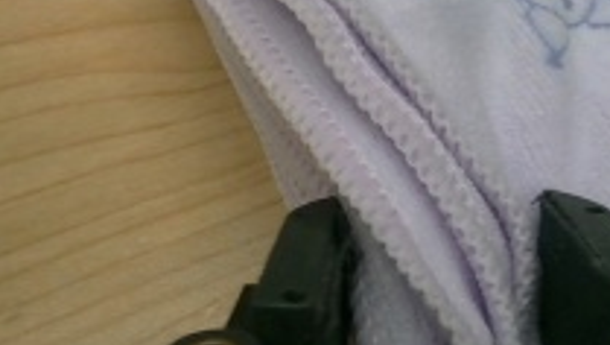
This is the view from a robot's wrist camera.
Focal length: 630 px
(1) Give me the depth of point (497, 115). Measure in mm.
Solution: 97 mm
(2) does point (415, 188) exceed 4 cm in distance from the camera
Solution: yes
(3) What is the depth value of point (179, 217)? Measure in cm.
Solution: 12.0 cm
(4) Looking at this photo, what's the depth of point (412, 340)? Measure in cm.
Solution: 8.2 cm
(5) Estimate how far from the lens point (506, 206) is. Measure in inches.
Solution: 3.4 in
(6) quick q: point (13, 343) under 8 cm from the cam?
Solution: no
